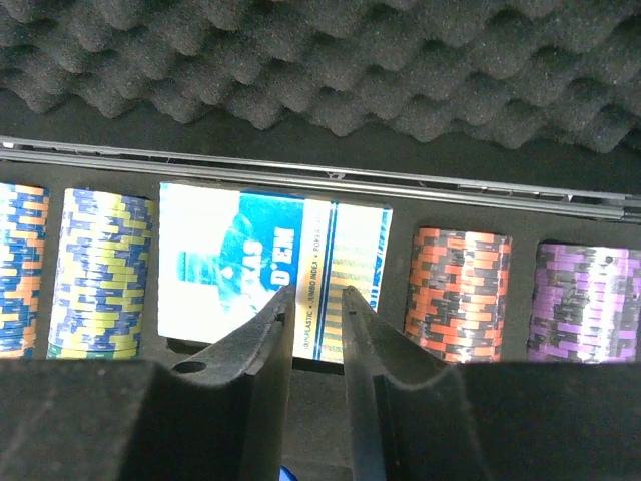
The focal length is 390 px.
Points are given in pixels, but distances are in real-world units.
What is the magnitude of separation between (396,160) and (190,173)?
0.09 metres

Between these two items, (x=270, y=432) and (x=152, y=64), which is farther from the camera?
(x=152, y=64)

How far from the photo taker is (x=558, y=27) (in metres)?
0.10

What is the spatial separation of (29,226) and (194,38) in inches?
4.68

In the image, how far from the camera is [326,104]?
149 millimetres

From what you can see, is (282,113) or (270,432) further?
(282,113)

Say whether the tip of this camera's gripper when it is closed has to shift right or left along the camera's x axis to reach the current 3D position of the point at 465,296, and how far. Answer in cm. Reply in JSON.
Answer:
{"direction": "right", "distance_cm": 5.5}

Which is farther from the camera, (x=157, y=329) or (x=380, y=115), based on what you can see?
(x=157, y=329)

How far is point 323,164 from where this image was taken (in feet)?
0.53

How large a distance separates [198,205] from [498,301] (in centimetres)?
12.1

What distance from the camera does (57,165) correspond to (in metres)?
0.18

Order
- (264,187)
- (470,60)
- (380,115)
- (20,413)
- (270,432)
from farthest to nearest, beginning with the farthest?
(264,187) → (380,115) → (470,60) → (270,432) → (20,413)

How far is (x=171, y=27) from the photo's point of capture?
0.398ft

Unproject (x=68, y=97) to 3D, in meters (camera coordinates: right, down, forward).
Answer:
(-0.110, -0.064, 0.169)

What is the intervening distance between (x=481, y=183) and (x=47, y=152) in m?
0.19

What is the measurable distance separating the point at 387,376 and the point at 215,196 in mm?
107

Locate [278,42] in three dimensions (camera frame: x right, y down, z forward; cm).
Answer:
(-1.3, -6.1, 11.9)

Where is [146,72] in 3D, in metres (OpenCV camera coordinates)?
(-0.061, -0.060, 0.137)

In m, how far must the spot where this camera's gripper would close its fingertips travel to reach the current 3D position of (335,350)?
0.03

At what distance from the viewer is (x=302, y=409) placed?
0.554 feet

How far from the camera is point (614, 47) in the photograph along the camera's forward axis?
0.11m

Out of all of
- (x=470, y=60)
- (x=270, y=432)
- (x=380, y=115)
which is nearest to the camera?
(x=270, y=432)

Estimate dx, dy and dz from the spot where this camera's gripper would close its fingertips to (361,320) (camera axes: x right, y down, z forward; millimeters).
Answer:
(12, 1, -41)

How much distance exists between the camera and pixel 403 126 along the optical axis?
15.2 cm

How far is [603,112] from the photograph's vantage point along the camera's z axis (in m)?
0.14

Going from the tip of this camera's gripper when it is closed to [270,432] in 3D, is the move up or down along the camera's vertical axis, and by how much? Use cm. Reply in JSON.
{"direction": "down", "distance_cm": 2.4}
